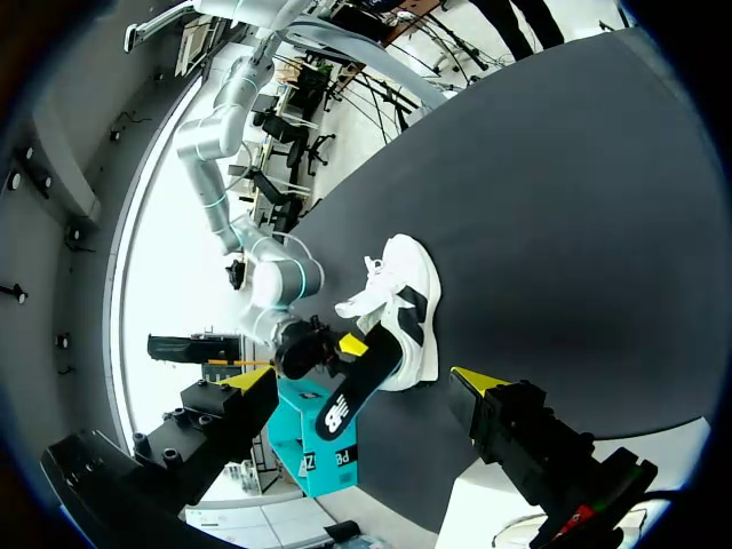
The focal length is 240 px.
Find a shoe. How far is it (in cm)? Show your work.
Pixel: (400, 296)
Endpoints: (368, 257), (436, 379)
Apparent span = √((436 − 368)² + (379 − 257)²) = 140 px
Real span ≈ 25.8 cm
Depth = focal length × real span / apparent span = 240 × 25.8 / 140 = 44.2 cm
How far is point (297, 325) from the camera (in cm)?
44.8
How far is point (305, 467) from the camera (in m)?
0.460
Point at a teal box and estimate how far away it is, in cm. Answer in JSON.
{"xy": [324, 468], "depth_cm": 48.6}
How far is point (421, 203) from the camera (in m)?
0.479
